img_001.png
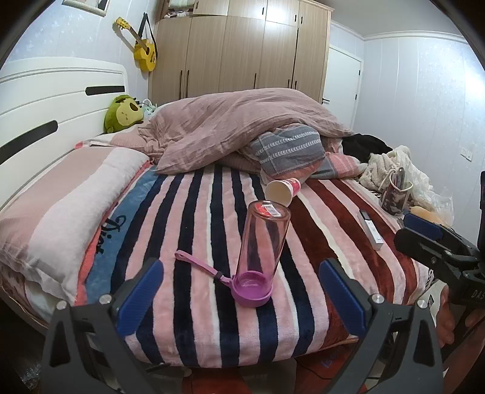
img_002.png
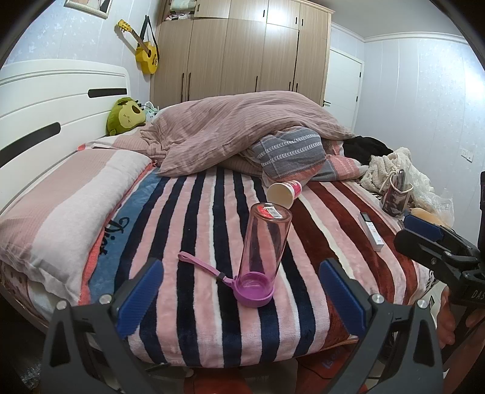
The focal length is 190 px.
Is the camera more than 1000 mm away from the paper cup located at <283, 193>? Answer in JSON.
{"result": false}
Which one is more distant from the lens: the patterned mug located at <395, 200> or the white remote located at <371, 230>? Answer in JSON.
{"result": "patterned mug"}
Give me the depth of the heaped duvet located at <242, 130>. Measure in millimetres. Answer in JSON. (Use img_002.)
{"result_mm": 648}
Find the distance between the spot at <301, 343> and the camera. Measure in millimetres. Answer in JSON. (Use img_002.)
{"result_mm": 261}
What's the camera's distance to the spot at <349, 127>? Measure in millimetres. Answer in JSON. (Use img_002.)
{"result_mm": 2873}
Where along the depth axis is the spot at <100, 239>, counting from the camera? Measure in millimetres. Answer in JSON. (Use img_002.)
{"result_mm": 320}
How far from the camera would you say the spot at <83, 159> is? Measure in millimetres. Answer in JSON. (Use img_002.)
{"result_mm": 511}
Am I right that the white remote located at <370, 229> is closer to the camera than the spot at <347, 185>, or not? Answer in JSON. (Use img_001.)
{"result": true}
